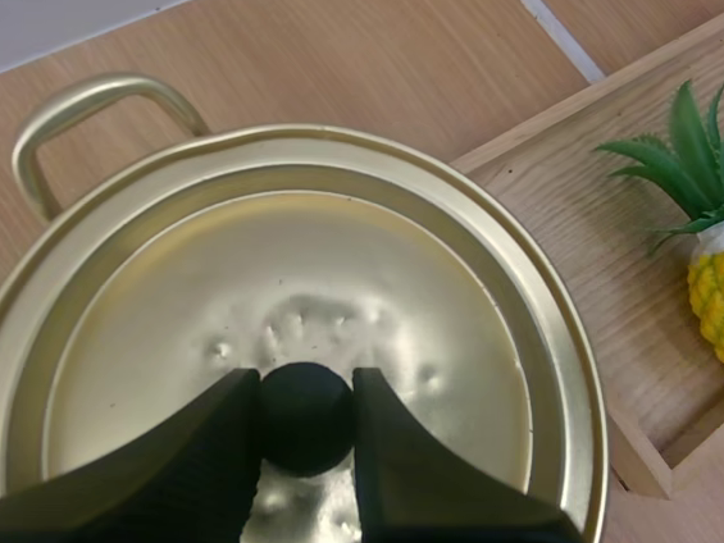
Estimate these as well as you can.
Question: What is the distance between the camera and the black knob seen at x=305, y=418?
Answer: The camera is 11 centimeters from the black knob seen at x=305, y=418.

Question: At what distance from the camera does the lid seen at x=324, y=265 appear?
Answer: About 15 centimeters from the camera.

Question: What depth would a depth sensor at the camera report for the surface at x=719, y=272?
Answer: Around 20 centimeters.

